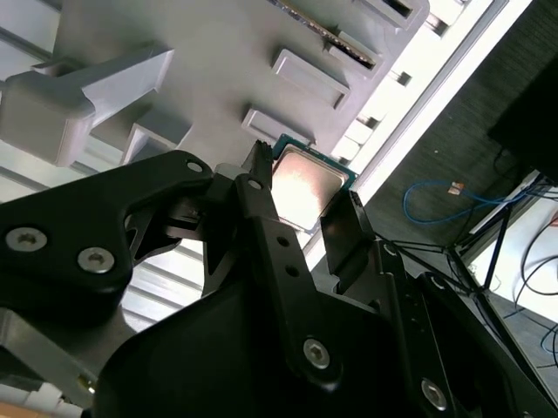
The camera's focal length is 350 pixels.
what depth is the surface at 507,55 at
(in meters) Looks like 1.013 meters.
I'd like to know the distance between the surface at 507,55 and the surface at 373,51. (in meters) Straight line: 1.041 meters.
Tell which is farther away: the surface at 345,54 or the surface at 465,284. It would be the surface at 465,284.
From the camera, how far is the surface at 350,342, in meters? It's roughly 0.076 meters from the lens.
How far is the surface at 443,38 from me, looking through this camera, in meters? Depth: 0.244 meters.
